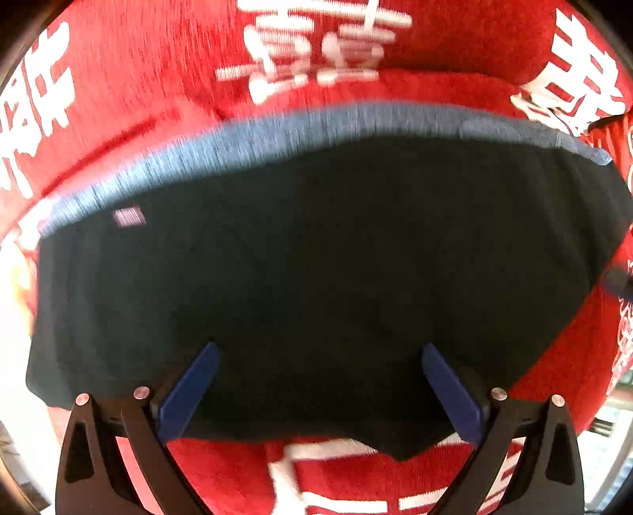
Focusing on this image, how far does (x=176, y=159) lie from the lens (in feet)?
0.512

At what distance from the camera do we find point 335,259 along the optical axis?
0.148m

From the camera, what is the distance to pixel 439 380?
0.096 metres

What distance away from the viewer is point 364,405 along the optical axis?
122mm

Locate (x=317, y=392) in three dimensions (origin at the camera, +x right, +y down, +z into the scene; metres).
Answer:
(0.000, 0.070, 0.127)

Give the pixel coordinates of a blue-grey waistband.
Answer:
(277,138)

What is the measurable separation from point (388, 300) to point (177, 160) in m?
0.187

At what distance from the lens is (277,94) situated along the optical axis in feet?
0.624

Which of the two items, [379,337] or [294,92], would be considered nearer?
[379,337]

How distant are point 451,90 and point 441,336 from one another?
25.6 cm

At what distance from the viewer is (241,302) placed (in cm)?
14.3

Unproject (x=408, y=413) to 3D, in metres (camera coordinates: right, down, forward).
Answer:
(0.052, 0.082, 0.116)

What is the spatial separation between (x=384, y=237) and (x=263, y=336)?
0.095 metres

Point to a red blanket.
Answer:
[138, 86]

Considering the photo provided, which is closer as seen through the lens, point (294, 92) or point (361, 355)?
point (361, 355)

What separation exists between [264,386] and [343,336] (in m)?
0.054

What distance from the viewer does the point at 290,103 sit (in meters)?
0.192

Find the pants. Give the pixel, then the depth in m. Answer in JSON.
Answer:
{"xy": [323, 257], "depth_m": 0.149}

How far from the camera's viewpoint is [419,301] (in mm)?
140
